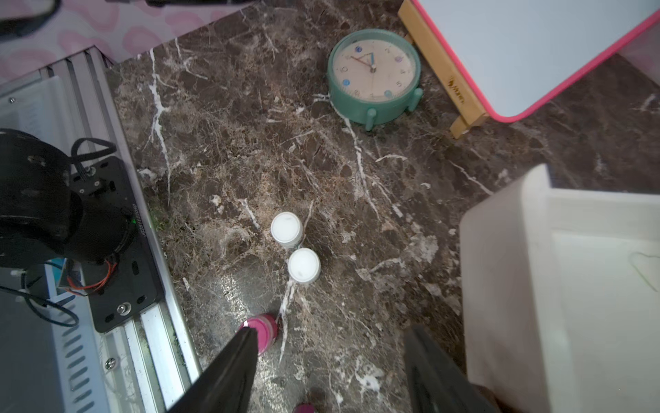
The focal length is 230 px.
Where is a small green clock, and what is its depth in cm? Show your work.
Pixel: (374, 65)
Endpoints: (330, 96), (418, 55)
Size in pixels = √((418 − 330)² + (96 − 55)²) = 97 px
True size ≈ 12.9 cm
Depth = focal length × true size ÷ size in pixels = 230 × 12.9 ÷ 97 = 30.6 cm
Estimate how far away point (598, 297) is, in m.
0.174
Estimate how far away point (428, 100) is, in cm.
33.6
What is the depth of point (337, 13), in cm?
39.4
